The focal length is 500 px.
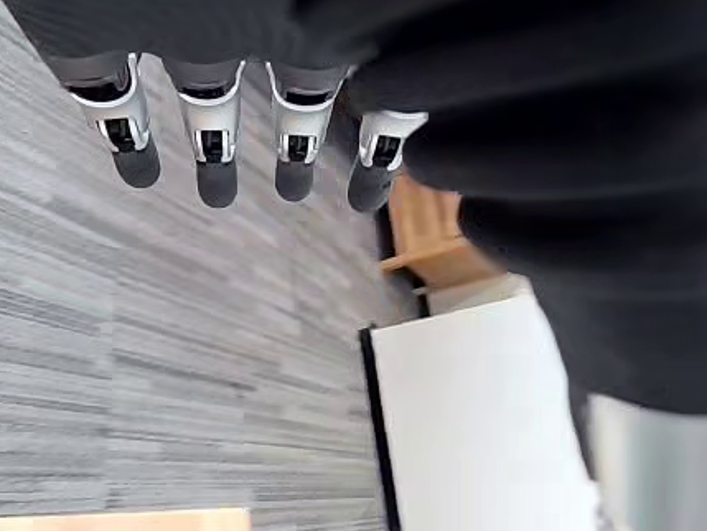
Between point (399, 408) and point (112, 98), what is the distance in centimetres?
125.9

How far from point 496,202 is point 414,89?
2.0 cm

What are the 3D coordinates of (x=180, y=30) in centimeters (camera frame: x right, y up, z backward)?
(-2.7, 3.7, -7.4)

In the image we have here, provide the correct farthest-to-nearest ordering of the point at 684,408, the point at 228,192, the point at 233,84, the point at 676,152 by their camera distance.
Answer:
the point at 228,192, the point at 233,84, the point at 684,408, the point at 676,152

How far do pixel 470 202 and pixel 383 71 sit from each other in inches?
0.96

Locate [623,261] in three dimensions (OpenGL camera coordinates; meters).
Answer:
(0.033, 0.001, -0.065)

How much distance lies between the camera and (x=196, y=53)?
3.20 inches

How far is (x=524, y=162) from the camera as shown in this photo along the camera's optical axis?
64 mm

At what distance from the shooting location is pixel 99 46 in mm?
81

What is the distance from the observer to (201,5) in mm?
67

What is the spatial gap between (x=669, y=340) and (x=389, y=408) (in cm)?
121.9

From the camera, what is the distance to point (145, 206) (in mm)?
814

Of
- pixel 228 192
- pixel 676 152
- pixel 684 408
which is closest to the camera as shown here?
pixel 676 152

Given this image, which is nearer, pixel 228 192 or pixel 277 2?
pixel 277 2

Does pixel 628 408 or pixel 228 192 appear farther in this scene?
pixel 228 192

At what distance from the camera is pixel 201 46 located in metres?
0.079

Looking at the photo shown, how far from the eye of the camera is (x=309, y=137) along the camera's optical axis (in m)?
0.166

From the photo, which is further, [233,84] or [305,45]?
[233,84]

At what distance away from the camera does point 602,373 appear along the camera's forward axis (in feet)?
0.287

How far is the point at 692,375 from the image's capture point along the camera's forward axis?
0.256 feet

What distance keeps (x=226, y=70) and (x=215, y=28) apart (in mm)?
57

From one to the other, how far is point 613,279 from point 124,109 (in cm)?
11.9

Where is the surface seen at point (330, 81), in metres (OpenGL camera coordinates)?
(-0.007, 0.050, -0.134)
